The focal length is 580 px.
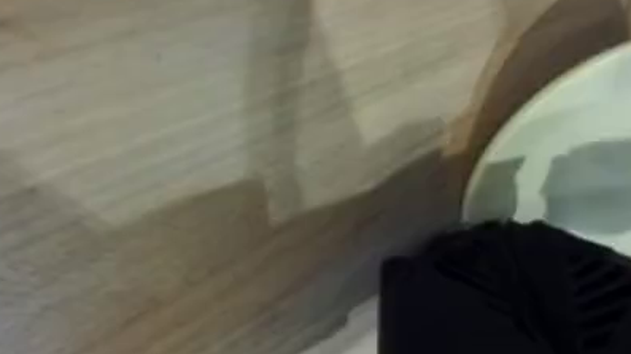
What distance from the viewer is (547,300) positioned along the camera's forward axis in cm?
14.9

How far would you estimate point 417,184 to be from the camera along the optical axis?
0.173 metres

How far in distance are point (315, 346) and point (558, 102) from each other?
0.105 metres

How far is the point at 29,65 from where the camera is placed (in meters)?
0.095

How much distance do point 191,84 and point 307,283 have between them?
6.9 cm

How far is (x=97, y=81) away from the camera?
0.337 ft

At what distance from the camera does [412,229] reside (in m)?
0.181

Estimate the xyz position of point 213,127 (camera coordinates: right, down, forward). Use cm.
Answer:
(-2.1, -1.0, 12.1)

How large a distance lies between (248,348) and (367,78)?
78 millimetres

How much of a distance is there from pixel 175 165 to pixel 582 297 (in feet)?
0.363

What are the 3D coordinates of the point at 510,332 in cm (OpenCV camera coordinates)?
(4.7, 3.7, 13.3)

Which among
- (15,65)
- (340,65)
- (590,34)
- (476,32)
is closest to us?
(15,65)

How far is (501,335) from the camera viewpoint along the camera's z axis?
13.3 cm

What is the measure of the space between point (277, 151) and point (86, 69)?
0.046m

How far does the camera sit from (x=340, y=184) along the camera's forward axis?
15.2 cm

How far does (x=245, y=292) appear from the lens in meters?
0.146

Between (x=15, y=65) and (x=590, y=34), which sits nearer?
(x=15, y=65)

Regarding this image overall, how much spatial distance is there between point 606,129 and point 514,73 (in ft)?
0.113

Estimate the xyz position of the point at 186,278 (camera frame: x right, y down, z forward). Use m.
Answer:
(-0.029, 0.023, 0.133)

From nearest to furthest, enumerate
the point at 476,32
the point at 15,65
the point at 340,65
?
the point at 15,65, the point at 340,65, the point at 476,32

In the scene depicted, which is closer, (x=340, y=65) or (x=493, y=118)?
(x=340, y=65)

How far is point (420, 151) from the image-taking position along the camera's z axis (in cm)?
16.7

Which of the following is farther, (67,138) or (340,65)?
(340,65)
